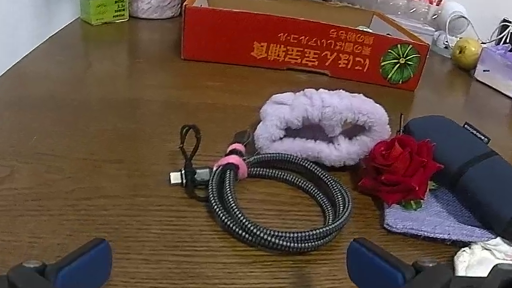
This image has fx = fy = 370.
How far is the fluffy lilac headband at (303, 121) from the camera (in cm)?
27.5
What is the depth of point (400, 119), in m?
0.373
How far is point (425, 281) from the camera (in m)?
0.084
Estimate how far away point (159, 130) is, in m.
0.300
